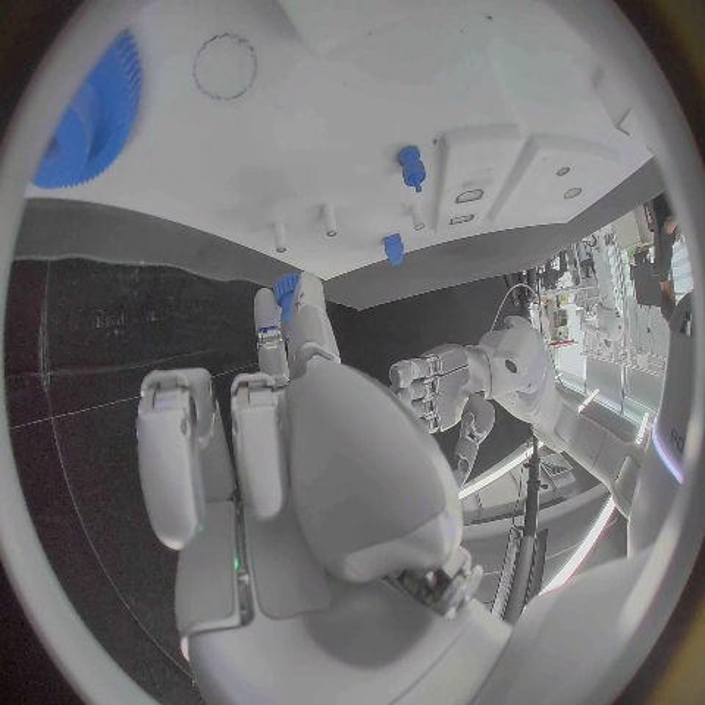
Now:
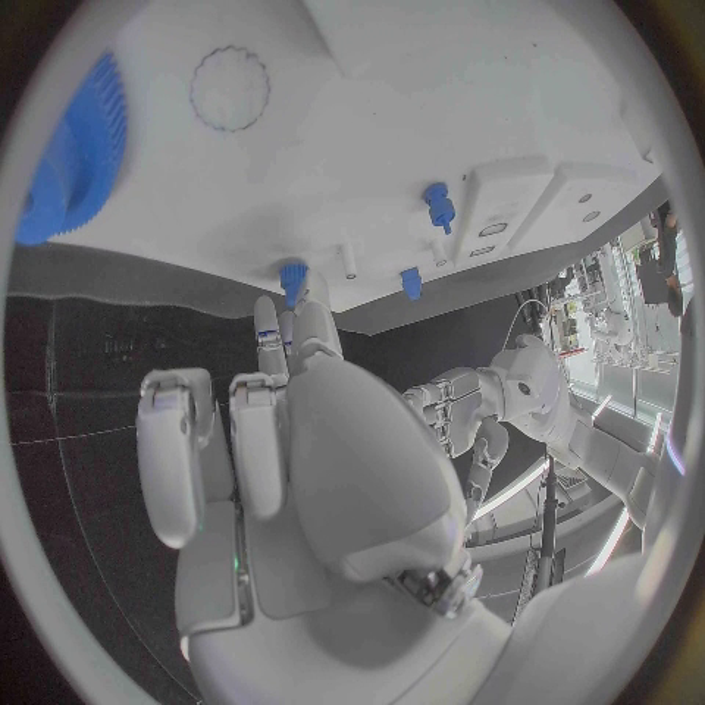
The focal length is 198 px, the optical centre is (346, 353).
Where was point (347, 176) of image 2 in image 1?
[325, 140]
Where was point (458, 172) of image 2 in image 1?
[429, 137]
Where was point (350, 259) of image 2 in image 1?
[331, 217]
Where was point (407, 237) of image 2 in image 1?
[386, 200]
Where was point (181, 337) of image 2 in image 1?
[172, 310]
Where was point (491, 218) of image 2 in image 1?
[465, 183]
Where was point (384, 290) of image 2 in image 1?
[368, 257]
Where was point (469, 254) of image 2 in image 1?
[448, 222]
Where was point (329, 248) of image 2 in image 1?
[313, 208]
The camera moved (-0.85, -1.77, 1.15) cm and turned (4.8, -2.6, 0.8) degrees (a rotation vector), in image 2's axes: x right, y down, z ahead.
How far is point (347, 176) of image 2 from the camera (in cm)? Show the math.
Same point in image 1: (325, 140)
Lens distortion: too large to triangulate
Estimated depth ≈ 7.6 cm
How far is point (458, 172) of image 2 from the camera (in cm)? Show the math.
Same point in image 1: (429, 137)
Lens distortion: too large to triangulate
Estimated depth ≈ 7.7 cm
